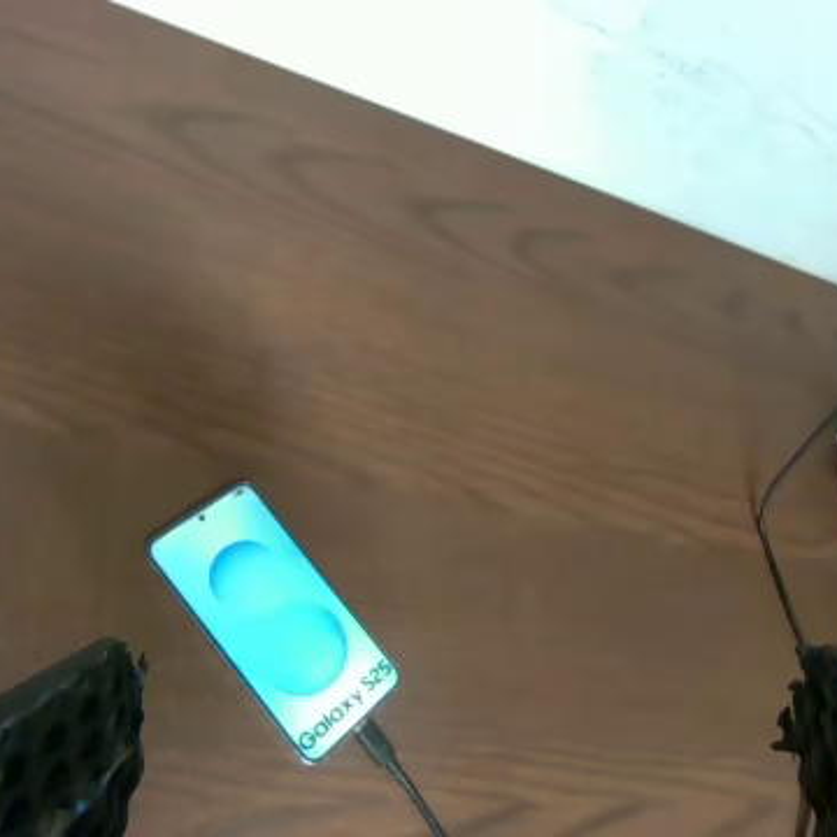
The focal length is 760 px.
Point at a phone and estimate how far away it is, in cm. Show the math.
Position in the image: (317, 673)
Endpoints: (194, 511), (356, 723)
Size in the image = √((356 − 194)² + (723 − 511)²) = 267 px
Physical size ≈ 14.4 cm
Depth = focal length × physical size / size in the image = 760 × 14.4 / 267 = 41.0 cm
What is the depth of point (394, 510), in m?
0.478
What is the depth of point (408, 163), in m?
0.622
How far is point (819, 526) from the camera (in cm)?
66.1
